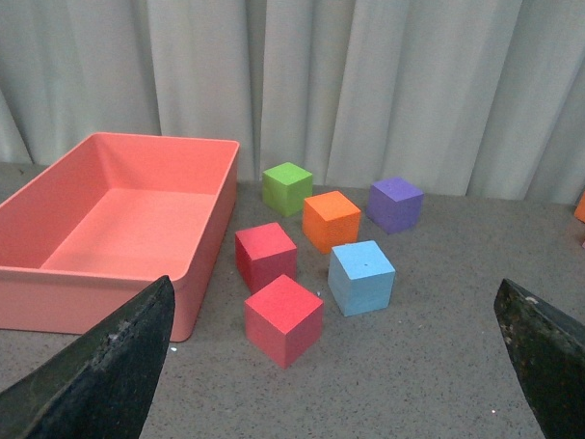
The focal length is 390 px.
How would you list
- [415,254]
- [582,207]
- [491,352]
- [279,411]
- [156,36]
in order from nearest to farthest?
[279,411]
[491,352]
[415,254]
[156,36]
[582,207]

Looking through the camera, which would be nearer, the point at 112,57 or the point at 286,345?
the point at 286,345

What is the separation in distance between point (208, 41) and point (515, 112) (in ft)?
1.72

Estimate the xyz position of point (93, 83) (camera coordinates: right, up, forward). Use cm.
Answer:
(-33.5, 22.8, 64.5)

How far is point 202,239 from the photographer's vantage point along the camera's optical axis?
16.91 inches

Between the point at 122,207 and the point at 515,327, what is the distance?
64.2 centimetres

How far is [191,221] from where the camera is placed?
614 mm

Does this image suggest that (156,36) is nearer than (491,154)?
Yes

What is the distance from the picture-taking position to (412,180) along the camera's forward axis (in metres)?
0.72

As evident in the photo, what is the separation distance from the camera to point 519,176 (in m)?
0.69

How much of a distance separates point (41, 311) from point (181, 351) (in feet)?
0.49

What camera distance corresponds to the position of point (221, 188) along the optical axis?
508mm

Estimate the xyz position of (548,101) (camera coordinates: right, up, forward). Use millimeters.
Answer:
(418, 191, 617)

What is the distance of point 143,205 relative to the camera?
0.65 meters

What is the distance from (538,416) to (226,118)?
658 millimetres

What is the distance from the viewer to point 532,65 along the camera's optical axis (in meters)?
0.60

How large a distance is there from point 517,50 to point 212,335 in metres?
0.62

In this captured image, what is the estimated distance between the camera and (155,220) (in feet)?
2.01

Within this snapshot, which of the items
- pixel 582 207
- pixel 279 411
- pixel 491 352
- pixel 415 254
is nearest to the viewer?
pixel 279 411

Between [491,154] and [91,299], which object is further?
[491,154]

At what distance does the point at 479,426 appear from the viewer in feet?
1.16

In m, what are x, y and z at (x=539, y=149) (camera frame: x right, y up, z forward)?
(0.429, 0.122, 0.660)

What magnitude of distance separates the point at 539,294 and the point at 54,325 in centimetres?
59.6
